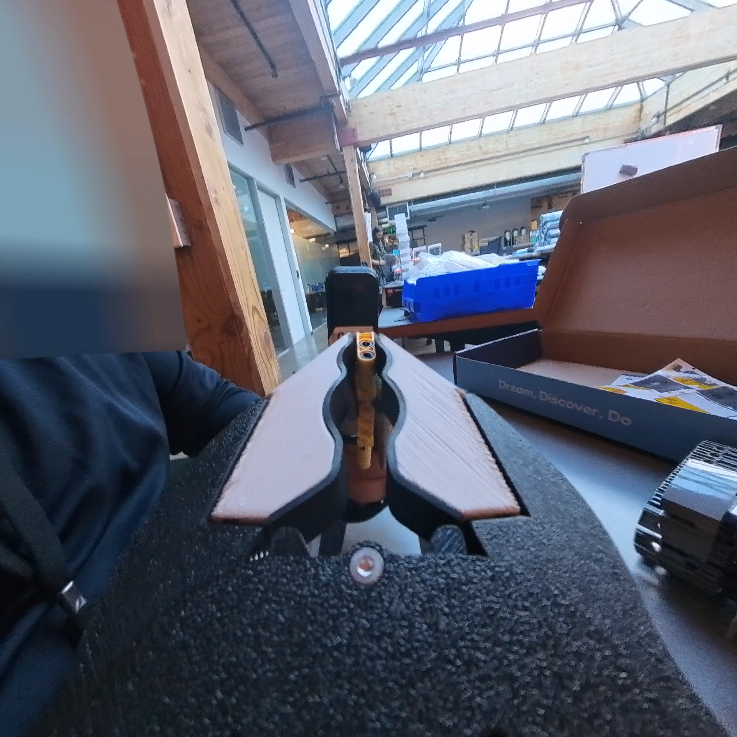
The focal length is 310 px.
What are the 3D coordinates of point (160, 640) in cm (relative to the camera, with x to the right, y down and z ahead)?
(-2.9, 3.8, 4.3)

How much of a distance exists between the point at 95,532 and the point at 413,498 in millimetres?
257

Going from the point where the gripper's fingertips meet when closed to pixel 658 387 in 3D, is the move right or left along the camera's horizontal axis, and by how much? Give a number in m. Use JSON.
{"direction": "right", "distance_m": 0.382}

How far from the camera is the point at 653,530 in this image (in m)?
0.190

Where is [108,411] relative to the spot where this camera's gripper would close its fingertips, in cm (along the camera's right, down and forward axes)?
(-21.3, 4.9, 10.1)

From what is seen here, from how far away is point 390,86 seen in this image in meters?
4.920

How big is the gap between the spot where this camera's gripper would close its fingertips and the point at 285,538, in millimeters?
106

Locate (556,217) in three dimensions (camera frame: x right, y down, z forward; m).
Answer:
(2.348, -1.887, 3.873)

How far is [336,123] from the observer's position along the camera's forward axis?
4.600 m

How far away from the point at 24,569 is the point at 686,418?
47.2 cm

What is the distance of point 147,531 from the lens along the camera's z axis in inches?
2.37

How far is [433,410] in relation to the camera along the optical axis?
0.299ft

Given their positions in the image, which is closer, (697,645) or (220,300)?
(697,645)

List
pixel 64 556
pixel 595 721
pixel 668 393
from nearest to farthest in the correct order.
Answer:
1. pixel 595 721
2. pixel 64 556
3. pixel 668 393

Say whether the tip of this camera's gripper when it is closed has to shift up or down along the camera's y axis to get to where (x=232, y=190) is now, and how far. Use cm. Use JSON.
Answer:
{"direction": "up", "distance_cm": 49.7}

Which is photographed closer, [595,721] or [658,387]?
[595,721]

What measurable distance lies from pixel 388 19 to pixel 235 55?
7.442 ft

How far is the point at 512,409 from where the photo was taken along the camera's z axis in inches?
16.92

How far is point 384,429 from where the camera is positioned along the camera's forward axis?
16.2 cm

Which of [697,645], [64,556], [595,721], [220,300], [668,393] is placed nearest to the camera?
[595,721]

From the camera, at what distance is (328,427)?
0.085 meters

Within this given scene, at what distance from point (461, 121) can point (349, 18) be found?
1902 millimetres

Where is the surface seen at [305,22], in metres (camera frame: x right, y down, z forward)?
(-0.587, -3.219, 2.876)

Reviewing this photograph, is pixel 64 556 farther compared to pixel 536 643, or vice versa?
pixel 64 556

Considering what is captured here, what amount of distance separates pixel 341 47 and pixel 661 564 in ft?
19.601

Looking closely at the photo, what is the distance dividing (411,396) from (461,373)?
408 mm

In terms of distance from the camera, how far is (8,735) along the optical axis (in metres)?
0.139
